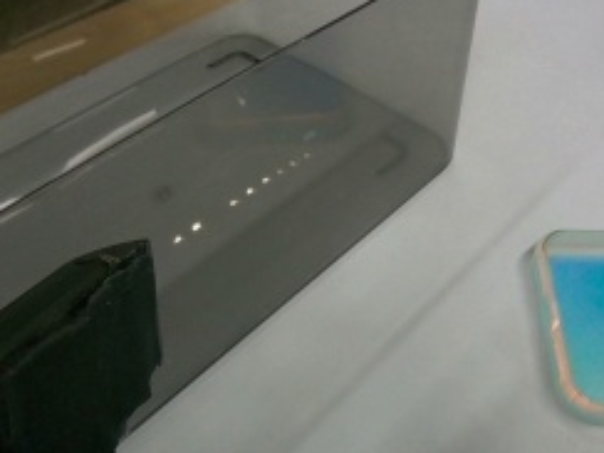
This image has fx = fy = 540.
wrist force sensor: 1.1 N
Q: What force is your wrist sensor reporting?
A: 1.1 N
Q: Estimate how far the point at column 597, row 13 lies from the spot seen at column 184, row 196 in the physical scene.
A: Approximately 297 millimeters.
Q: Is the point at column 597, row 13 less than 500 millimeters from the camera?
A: Yes.
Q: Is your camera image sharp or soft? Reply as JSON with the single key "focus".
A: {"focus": "soft"}
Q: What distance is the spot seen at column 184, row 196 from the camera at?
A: Approximately 138 millimeters.
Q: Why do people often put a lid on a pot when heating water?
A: A lid keeps heat in, so the water boils sooner.
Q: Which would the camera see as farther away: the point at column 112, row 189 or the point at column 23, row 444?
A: The point at column 112, row 189.
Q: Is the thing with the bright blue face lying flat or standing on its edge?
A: It is lying flat on the pale surface.
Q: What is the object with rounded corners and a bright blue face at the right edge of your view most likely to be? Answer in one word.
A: Phone
